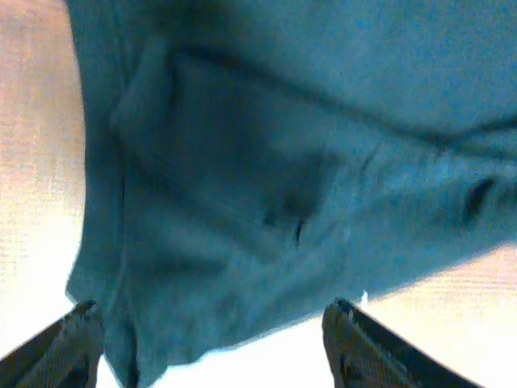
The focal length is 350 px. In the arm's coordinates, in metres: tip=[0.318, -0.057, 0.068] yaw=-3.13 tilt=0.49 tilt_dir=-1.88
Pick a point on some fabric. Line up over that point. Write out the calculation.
Fabric: at (321, 139)
Spot straight below the gripper: (185, 264)
Error right in the image ≈ 0.070 m
Error up in the image ≈ 0.063 m
Image right, in the arm's axes = (cos(yaw), sin(yaw)) = (cos(-3.13), sin(-3.13)) = (-1.000, -0.012)
Image up, in the arm's axes = (-sin(yaw), cos(yaw)) = (0.012, -1.000)
Move = error right * image right + error up * image up = 0.070 * (-1.000, -0.012) + 0.063 * (0.012, -1.000) = (-0.069, -0.064) m
Target = tip + move = (0.318, -0.057) + (-0.069, -0.064) = (0.249, -0.121) m
Distance to move = sqrt((-0.069)^2 + (-0.064)^2) = 0.094 m
Lined up already (within 0.02 m)? 0.094 >= 0.02, so no
